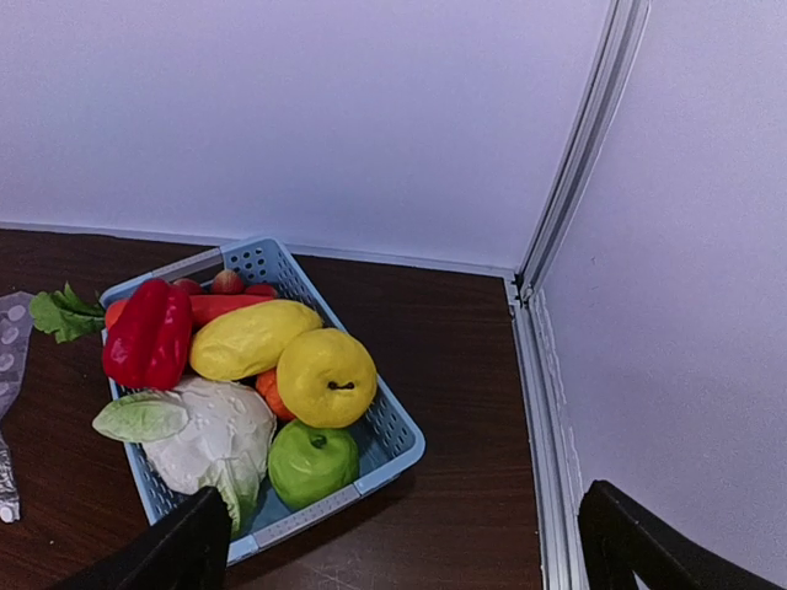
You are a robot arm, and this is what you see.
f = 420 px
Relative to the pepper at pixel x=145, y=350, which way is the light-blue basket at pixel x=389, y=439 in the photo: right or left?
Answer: right
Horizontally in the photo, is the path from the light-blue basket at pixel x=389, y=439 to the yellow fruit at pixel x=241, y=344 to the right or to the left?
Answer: left
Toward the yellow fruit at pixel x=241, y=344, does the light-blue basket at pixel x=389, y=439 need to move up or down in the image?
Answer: up
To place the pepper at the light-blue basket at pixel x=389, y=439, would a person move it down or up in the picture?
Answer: down
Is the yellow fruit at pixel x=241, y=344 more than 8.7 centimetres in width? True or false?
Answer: false
